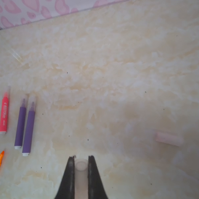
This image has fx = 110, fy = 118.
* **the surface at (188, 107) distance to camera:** 236 mm.
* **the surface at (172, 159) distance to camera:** 206 mm.
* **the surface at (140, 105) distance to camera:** 246 mm.
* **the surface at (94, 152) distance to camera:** 219 mm.
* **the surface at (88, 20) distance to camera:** 377 mm.
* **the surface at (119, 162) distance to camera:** 210 mm.
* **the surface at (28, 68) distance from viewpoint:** 332 mm.
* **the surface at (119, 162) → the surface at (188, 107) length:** 157 mm.
